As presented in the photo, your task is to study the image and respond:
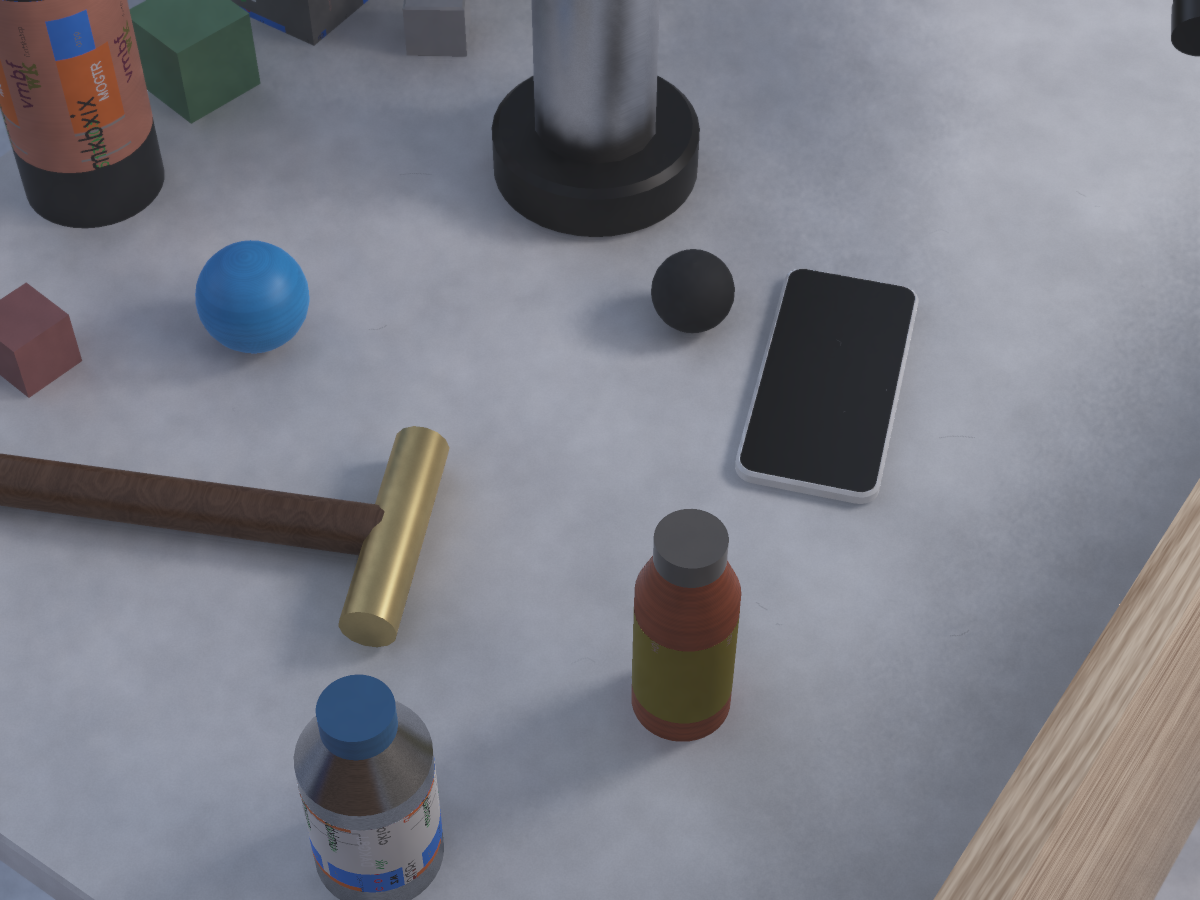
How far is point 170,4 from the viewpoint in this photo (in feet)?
3.654

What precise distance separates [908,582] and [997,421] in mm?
113

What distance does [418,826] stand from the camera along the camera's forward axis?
0.778 meters

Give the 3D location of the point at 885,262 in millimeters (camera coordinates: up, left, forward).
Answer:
(100, -152, 1055)

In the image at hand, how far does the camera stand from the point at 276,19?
1172 millimetres

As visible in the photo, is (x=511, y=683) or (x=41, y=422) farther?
(x=41, y=422)

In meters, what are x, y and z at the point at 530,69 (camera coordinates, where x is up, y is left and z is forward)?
(0.223, 0.041, 1.157)

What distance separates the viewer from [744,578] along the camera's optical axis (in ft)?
3.019

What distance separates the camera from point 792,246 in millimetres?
1062

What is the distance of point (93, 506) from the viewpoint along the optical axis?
3.031ft

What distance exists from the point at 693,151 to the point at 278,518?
1.033ft

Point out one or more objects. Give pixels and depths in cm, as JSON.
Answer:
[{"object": "block", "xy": [195, 53], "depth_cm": 109.6}]

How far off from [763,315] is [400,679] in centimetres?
28.5

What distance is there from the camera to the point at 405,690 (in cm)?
88.0

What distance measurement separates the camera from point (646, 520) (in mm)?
942

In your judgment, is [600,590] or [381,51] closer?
[600,590]

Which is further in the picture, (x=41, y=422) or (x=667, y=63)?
(x=667, y=63)

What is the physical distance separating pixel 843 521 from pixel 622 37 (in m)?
0.267
